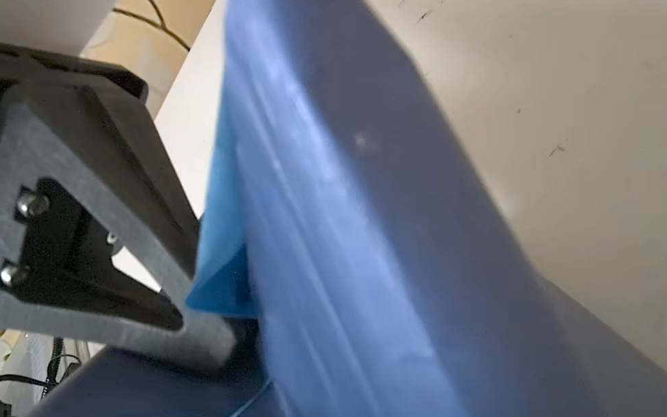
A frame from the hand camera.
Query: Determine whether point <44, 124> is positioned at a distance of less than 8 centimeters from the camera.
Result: no
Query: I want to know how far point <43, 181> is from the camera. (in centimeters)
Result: 11.2 centimeters
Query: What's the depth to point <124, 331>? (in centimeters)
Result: 11.7 centimeters
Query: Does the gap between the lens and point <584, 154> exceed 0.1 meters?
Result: yes
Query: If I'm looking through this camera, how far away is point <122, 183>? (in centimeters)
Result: 11.1 centimeters
